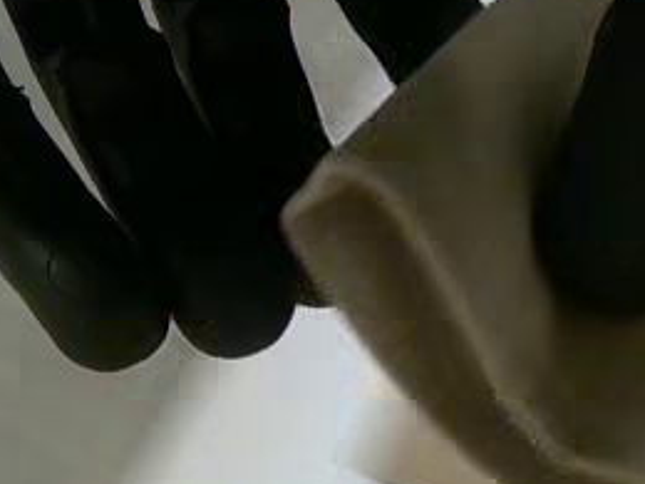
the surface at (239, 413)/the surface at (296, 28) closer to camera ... the surface at (239, 413)
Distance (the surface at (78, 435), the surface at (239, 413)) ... 0.12 metres
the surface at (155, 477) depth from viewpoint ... 0.64 metres
